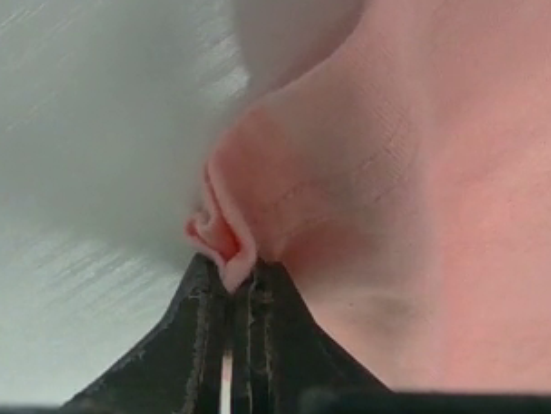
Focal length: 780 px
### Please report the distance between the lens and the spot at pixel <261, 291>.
124 mm or so.

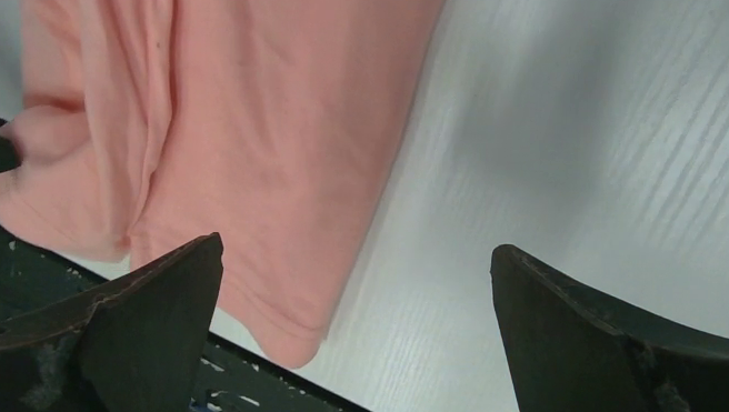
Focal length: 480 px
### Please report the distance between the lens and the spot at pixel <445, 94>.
176 mm or so.

